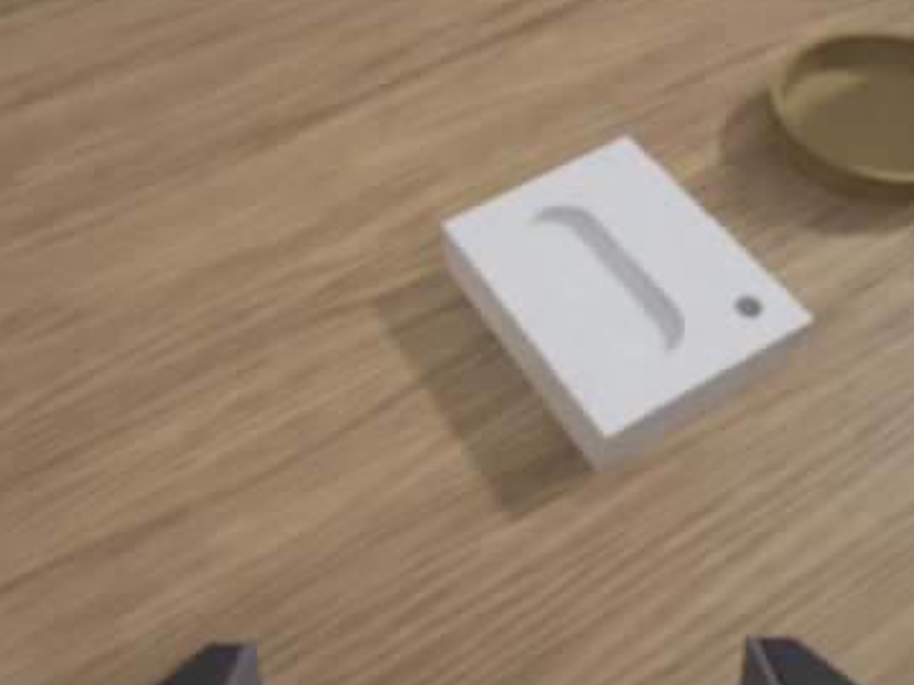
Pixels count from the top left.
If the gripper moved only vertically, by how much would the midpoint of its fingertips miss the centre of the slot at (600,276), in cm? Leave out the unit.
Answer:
11.8
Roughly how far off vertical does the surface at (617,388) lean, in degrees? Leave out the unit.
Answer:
90
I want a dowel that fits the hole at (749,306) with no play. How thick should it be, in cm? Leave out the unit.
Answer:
0.8
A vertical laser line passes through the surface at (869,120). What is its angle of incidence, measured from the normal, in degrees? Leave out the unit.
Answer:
0
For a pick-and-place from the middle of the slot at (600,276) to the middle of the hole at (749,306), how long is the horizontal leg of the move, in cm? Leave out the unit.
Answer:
4.1
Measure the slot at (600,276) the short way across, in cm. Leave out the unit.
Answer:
2.3
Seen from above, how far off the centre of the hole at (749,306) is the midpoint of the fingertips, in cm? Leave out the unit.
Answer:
12.3
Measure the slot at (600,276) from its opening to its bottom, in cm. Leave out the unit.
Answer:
0.5
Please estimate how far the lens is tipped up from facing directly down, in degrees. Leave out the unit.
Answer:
34
